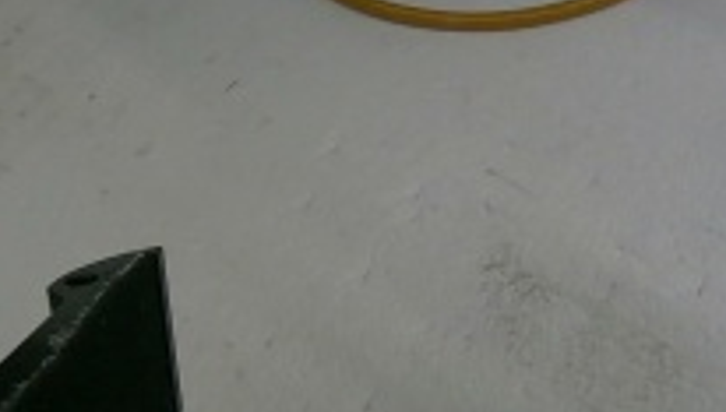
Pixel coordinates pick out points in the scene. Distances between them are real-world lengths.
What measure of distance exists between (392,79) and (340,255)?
60 millimetres

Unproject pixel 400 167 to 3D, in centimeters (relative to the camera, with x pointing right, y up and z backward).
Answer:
(1.0, 1.0, -20.4)

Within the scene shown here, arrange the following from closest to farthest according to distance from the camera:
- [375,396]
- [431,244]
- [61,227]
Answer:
1. [375,396]
2. [431,244]
3. [61,227]

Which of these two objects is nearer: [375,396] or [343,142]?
[375,396]

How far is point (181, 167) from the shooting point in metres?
0.217

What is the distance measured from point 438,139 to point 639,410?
8.8 cm

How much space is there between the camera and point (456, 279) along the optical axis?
18.1cm

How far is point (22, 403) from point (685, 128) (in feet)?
0.576

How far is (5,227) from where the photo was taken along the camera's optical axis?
8.44 inches

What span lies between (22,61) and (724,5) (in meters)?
0.217

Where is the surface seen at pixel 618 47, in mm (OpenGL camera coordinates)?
(73, 45, -217)

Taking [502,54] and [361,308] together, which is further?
[502,54]

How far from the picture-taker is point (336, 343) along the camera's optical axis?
17.7 centimetres

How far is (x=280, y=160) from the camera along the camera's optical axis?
0.212 meters

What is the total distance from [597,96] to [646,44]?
0.082 ft

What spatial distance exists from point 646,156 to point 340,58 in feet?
0.307

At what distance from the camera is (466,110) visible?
0.696 ft

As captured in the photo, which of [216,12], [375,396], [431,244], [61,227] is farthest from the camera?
[216,12]

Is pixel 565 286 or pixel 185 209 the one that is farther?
pixel 185 209

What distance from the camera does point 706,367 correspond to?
0.158 m

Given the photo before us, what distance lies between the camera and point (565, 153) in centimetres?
19.8

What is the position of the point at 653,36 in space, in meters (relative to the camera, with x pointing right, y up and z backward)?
(0.083, 0.048, -0.217)

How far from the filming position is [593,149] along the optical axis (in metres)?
0.197
